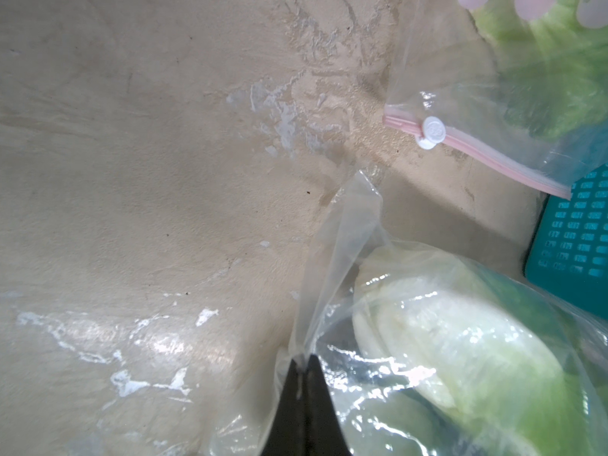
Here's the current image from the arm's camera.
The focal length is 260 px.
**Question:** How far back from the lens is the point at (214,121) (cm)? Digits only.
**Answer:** 13.4

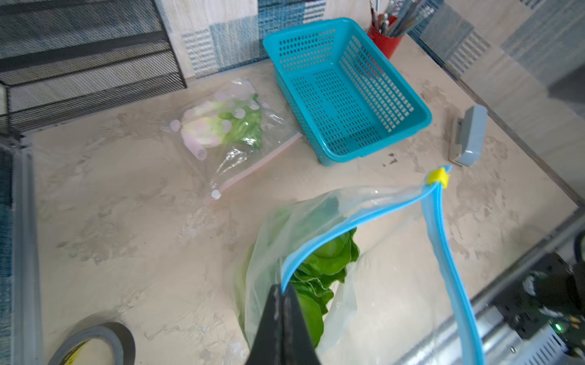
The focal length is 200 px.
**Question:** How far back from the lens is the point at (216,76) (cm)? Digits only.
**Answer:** 55.9

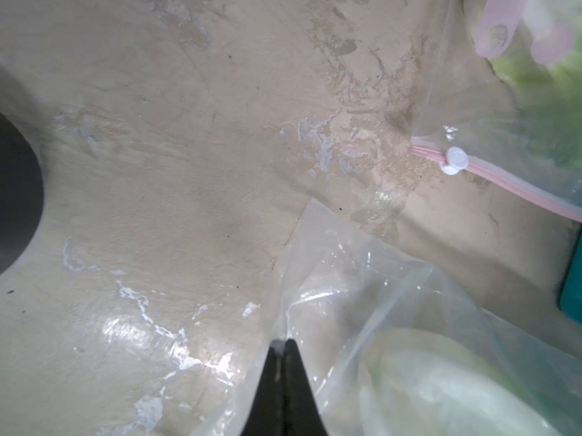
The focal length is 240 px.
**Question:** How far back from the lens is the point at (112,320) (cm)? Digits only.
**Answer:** 13.9

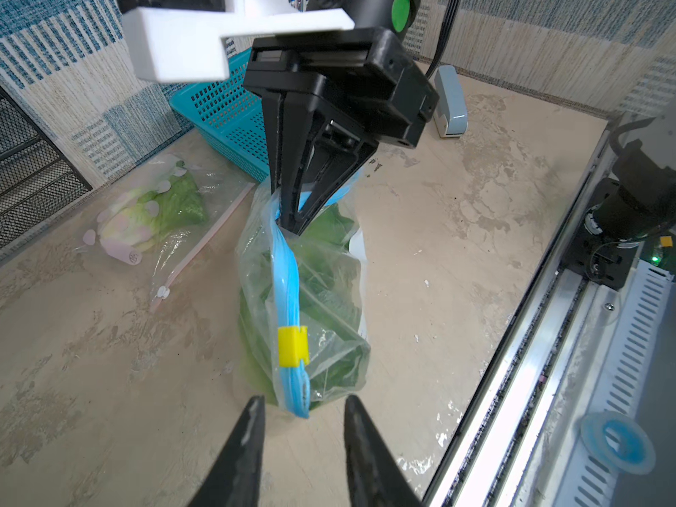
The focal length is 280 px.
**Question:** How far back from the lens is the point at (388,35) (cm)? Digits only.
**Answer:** 12.1

